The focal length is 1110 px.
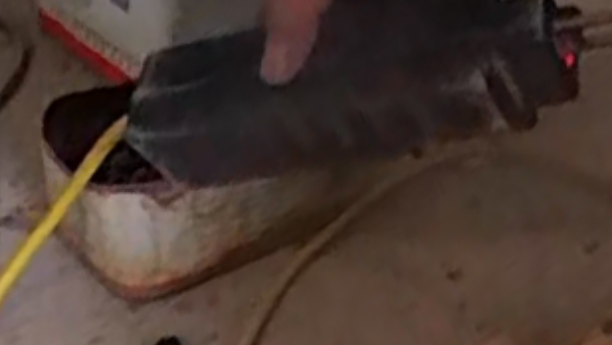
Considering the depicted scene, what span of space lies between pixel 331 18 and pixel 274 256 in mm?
228

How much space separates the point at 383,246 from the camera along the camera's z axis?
0.65 metres

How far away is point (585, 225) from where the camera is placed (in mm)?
698

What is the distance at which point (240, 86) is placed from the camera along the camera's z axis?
1.469 ft

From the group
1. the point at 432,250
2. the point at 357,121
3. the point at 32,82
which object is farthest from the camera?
the point at 32,82

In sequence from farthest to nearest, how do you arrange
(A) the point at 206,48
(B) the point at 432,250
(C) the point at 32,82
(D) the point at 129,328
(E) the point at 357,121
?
(C) the point at 32,82 → (B) the point at 432,250 → (D) the point at 129,328 → (A) the point at 206,48 → (E) the point at 357,121

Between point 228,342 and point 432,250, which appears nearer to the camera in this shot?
point 228,342

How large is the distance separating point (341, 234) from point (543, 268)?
0.12 m

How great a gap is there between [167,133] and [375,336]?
0.642 feet

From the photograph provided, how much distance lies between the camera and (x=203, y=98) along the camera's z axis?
45.8 cm

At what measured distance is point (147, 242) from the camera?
22.83 inches

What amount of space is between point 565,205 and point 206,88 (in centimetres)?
32.7

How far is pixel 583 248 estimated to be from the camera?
681 mm

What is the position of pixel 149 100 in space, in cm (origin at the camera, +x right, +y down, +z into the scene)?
(-6.6, -3.1, 46.8)

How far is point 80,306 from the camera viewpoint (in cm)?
58.8

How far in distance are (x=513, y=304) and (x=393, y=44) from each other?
243mm

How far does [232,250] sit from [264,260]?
0.02 meters

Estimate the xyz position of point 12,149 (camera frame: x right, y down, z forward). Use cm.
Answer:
(-18.6, -1.4, 69.8)

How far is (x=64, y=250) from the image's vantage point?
61.8cm

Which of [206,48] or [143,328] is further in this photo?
[143,328]

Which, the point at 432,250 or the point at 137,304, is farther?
the point at 432,250

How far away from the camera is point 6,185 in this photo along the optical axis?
679 millimetres

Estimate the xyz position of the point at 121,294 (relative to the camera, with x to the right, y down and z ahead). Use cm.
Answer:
(-9.9, 6.5, 59.4)
